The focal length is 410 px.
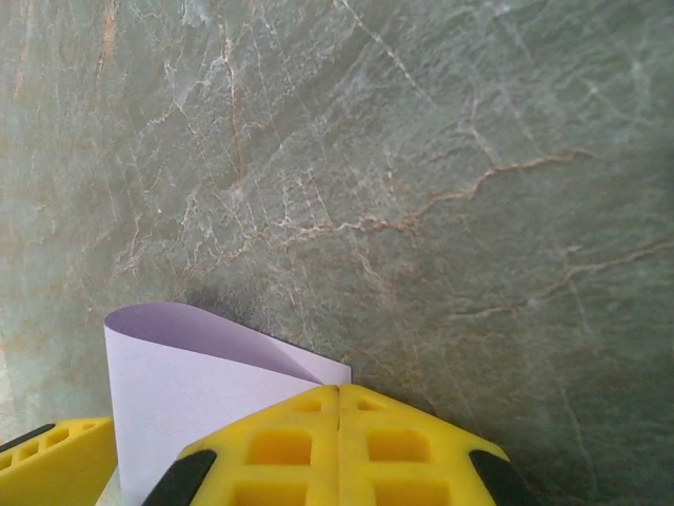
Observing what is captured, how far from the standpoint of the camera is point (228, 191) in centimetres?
11.7

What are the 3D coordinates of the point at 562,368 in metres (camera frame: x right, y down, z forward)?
(0.033, 0.018, 0.061)

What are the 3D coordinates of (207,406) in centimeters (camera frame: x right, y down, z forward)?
(-3.7, 4.4, 11.5)

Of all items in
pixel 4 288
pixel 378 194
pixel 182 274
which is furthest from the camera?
pixel 4 288

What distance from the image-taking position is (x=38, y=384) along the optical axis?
394mm

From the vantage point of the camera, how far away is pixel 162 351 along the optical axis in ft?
0.388

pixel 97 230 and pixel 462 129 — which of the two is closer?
pixel 462 129

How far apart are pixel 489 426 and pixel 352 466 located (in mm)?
26

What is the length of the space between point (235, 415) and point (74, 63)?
182 millimetres

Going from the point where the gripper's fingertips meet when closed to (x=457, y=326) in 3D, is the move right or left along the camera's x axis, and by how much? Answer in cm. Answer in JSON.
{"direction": "right", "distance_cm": 2.0}

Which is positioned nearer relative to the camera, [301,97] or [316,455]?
[316,455]

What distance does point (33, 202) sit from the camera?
0.296 metres

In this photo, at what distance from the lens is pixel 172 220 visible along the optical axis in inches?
5.64

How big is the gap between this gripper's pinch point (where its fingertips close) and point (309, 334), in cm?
1.8

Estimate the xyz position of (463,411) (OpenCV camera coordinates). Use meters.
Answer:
(0.022, 0.029, 0.074)

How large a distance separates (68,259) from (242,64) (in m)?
0.209

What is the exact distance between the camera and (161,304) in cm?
13.9

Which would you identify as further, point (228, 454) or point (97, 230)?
point (97, 230)

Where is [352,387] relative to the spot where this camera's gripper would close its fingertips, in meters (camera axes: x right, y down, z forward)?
(0.002, -0.006, -0.006)

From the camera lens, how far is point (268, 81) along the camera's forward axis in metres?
0.098

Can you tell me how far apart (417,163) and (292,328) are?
0.054 meters

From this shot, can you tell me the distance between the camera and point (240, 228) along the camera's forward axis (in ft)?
0.376

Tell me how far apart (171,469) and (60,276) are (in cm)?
26.4

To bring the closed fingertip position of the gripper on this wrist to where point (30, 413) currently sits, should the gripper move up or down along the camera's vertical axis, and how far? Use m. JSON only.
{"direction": "down", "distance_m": 0.152}

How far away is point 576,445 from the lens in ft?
0.201

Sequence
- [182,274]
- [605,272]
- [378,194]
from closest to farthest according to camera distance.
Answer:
[605,272] < [378,194] < [182,274]

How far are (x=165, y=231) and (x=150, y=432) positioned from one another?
67 mm
